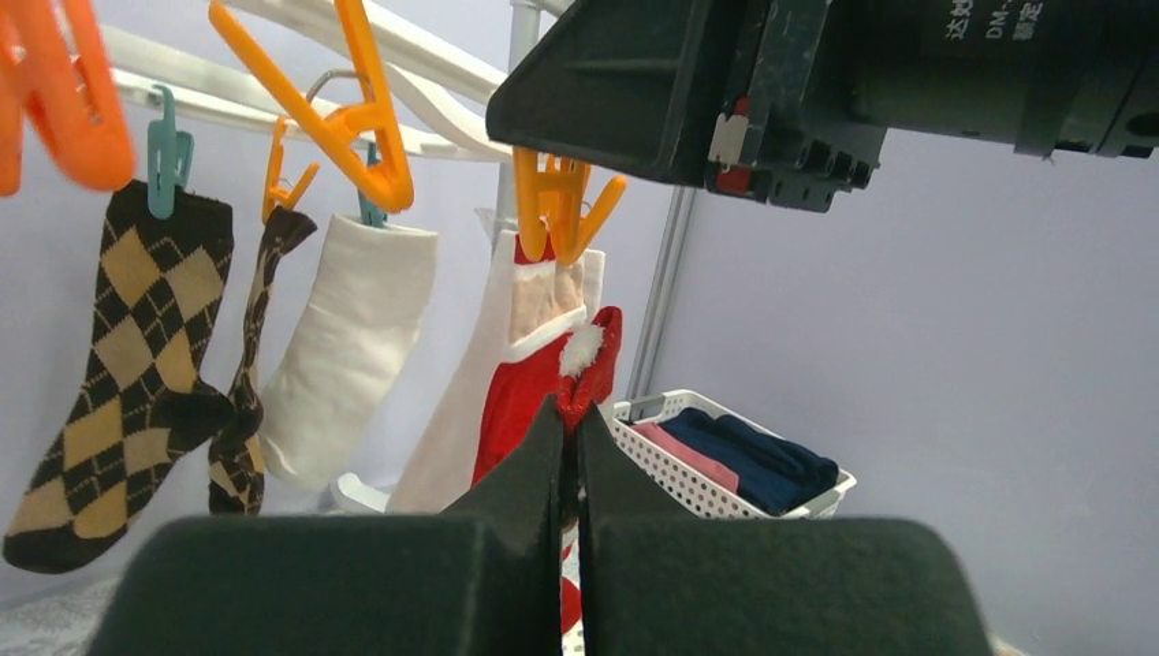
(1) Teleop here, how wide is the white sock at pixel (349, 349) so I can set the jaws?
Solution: Approximately 8.4cm.
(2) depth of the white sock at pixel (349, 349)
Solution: Approximately 45.3cm.
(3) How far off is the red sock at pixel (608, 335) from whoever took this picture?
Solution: Approximately 16.0cm.
